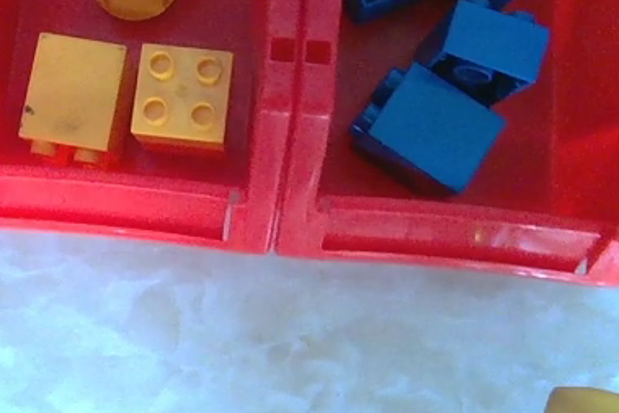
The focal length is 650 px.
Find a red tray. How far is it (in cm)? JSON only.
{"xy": [605, 150], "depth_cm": 21.7}
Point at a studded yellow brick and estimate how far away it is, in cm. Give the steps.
Location: (180, 110)
Opposite edges: (176, 145), (187, 48)
Span in pixels = sqrt((187 - 176)**2 + (145 - 48)**2) = 98 px
Physical span ~ 3.3 cm
Depth = focal length * physical span / span in pixels = 650 * 3.3 / 98 = 21.9 cm
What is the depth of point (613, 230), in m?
0.204
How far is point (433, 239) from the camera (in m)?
0.212
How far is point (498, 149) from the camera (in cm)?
25.2
